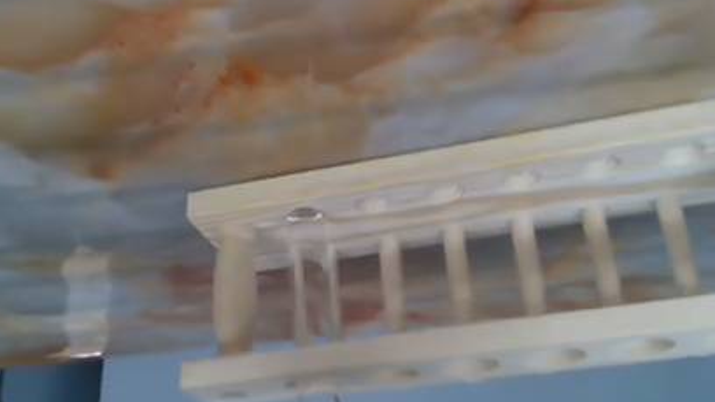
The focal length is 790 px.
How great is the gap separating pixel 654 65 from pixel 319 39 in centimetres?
11.1

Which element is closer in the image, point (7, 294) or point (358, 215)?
point (358, 215)

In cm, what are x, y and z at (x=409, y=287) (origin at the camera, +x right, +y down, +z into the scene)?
(2.8, 4.7, 43.0)

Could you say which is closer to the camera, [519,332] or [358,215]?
[519,332]

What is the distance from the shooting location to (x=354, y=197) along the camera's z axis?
0.307 m

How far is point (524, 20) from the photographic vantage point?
24.0cm

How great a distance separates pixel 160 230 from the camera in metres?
0.348

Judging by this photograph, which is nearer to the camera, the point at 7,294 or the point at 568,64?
the point at 568,64

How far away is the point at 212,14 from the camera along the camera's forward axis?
22.7 cm

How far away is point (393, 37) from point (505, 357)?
112 millimetres

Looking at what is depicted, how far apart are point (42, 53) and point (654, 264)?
1.043 feet

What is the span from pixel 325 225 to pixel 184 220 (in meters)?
0.064

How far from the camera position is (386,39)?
0.243 meters

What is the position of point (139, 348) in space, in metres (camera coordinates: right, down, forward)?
(-0.138, 0.093, 0.495)

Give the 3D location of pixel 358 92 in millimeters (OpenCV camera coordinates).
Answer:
(0, -36, 266)

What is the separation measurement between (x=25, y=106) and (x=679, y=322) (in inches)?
8.70

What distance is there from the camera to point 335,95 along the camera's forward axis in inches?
10.50

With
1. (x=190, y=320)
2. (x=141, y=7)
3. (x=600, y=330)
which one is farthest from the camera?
(x=190, y=320)

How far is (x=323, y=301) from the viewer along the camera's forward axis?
1.050ft

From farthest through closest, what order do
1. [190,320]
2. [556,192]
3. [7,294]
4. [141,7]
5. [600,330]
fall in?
[190,320], [7,294], [556,192], [600,330], [141,7]

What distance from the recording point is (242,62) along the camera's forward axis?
0.247 metres

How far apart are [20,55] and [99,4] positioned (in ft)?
0.116

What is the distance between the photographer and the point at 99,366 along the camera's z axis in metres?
0.828
